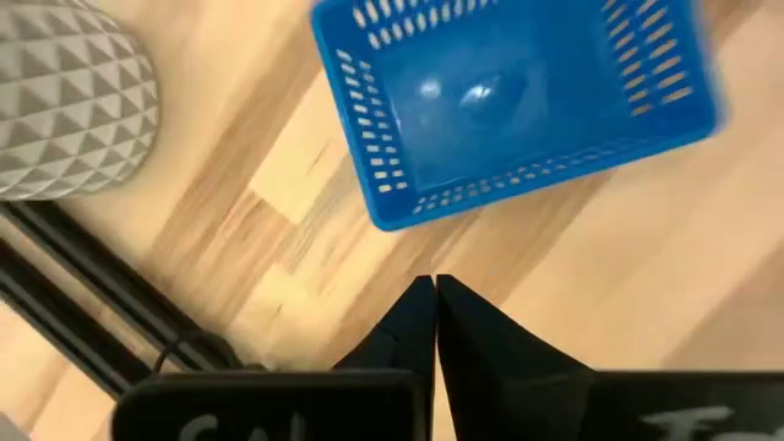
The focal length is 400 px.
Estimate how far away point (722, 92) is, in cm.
20.7
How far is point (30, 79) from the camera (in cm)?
18.5
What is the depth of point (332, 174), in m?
0.25
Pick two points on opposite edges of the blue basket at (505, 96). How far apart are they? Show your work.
True size ≈ 15.8 cm
Opposite edges: (342, 120), (694, 19)
Apparent size = √((694 - 342)² + (120 - 19)²) = 366 px
